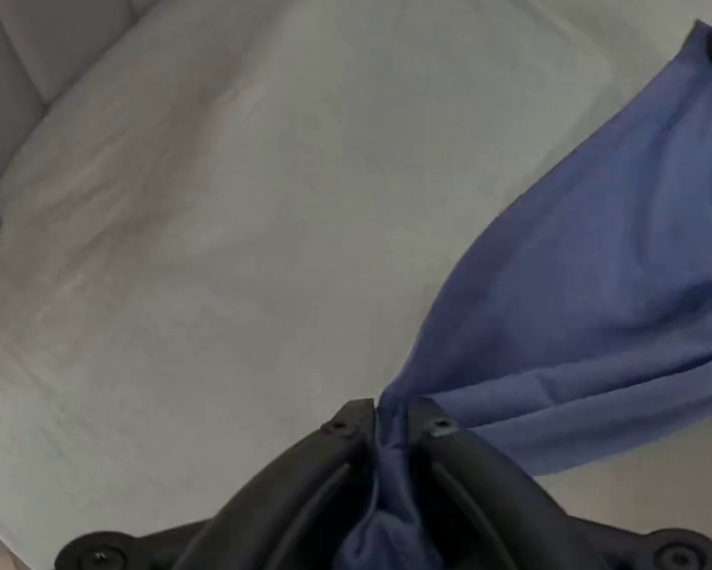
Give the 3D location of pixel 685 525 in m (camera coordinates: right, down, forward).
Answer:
(0.178, 0.143, 0.145)

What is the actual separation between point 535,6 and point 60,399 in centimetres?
55.5

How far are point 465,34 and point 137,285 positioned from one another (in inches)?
13.48

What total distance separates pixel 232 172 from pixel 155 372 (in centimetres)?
13.6

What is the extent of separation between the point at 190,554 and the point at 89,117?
0.38 metres

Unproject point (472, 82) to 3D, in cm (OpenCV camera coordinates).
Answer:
(9.3, -16.2, 28.0)

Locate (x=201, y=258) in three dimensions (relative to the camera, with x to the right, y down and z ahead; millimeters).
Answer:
(-92, -14, 226)

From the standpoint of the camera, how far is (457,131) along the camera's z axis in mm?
258

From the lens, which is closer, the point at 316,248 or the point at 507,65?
the point at 316,248

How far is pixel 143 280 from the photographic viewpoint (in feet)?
0.73

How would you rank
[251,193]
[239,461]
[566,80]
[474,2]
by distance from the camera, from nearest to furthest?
[239,461]
[251,193]
[566,80]
[474,2]

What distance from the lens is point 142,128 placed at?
0.28 metres

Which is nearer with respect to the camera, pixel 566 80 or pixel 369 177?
pixel 369 177

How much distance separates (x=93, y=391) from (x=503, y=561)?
225 mm

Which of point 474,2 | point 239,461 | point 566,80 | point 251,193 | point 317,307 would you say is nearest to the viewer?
point 239,461

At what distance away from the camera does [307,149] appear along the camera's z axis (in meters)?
0.26

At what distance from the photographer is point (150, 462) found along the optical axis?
17.9cm

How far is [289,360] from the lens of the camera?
0.657ft

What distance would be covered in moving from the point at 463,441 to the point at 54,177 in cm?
35.3

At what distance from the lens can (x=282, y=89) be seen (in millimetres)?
284

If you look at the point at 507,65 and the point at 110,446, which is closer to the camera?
the point at 110,446

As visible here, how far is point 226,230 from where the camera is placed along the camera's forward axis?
233mm

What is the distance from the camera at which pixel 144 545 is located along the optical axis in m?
0.06
